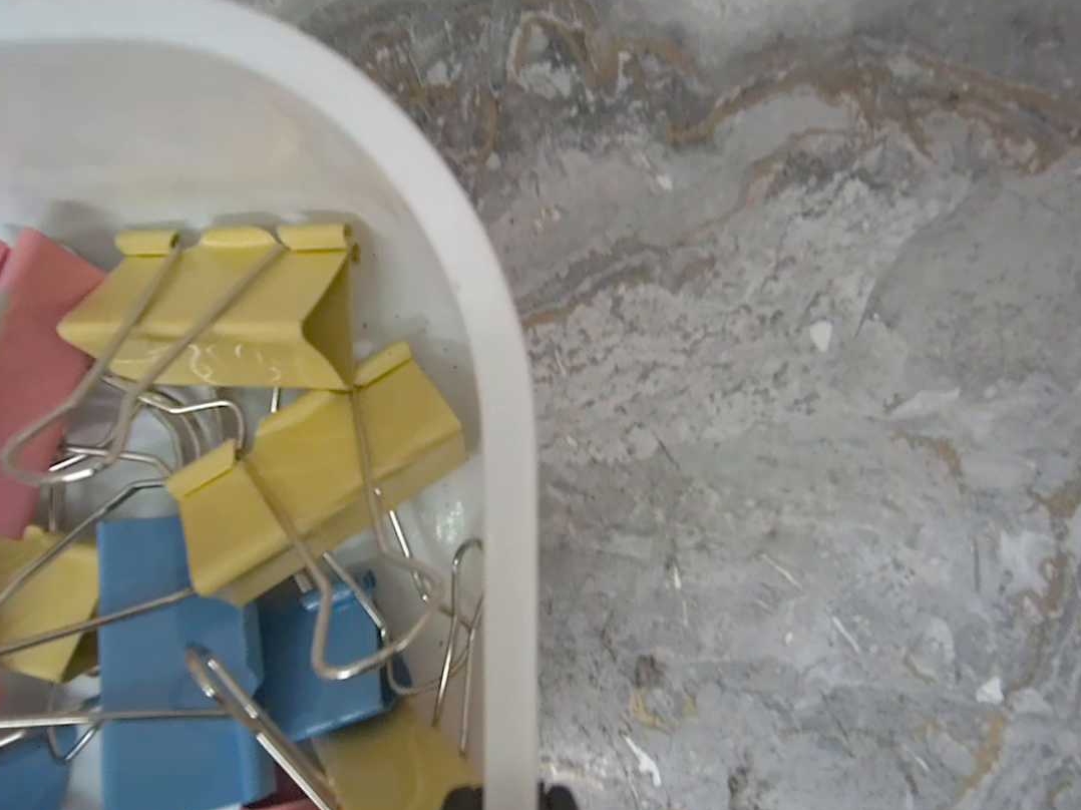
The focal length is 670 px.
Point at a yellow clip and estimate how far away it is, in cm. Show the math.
Location: (276, 339)
Endpoints: (75, 307), (349, 307)
Apparent size = 349 - 75 = 274 px
Actual size ≈ 5.3 cm
Distance from the camera = focal length · actual size / apparent size = 670 · 5.3 / 274 = 13.0 cm
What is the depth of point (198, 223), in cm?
13.5
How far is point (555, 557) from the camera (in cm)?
15.4
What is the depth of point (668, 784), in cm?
15.9
